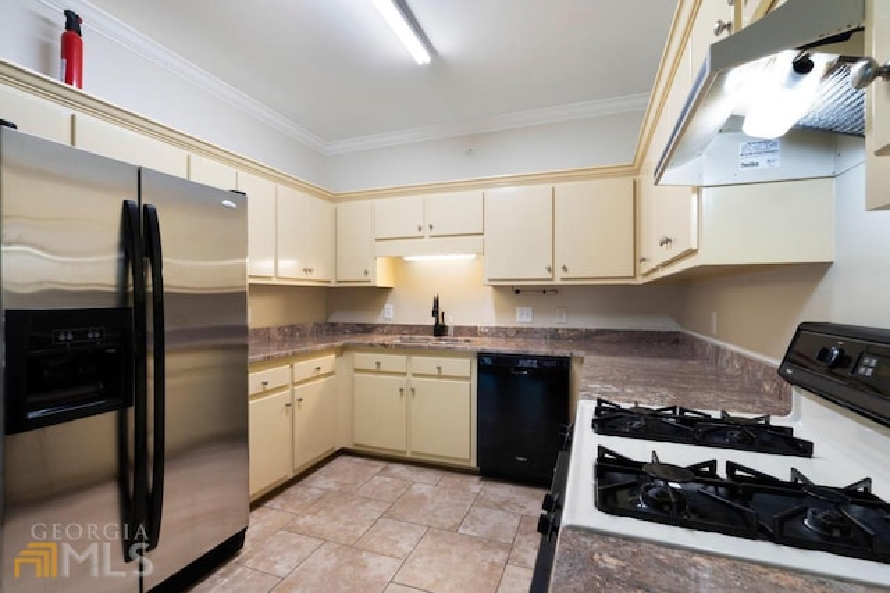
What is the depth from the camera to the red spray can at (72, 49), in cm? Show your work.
Opposite edges: (72, 11), (70, 86)
True span across the view ≈ 33.6 cm
Span in the image = √((72 - 70)² + (86 - 11)²) = 75 px
Focal length ≈ 390 px
Depth = focal length × true span / span in the image = 390 × 33.6 / 75 = 174.7 cm
